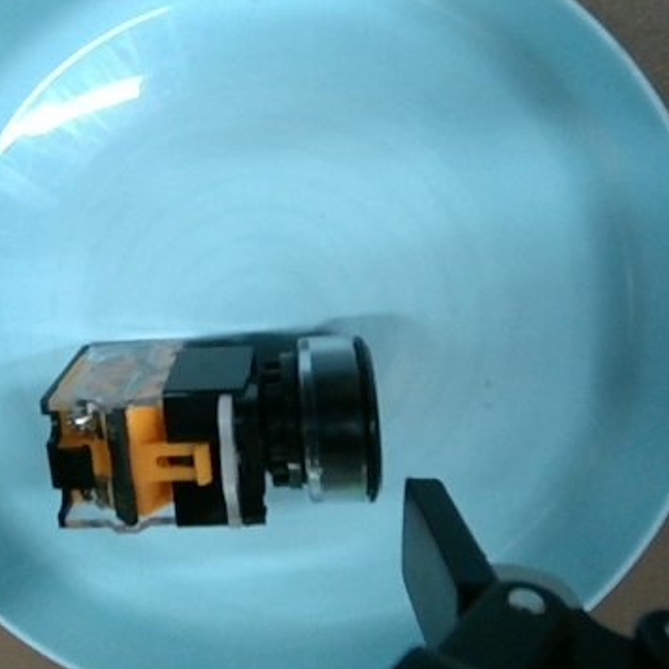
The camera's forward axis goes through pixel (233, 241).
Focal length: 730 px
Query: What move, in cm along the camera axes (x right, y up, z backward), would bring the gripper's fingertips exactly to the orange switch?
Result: (0.6, 2.3, 2.3)
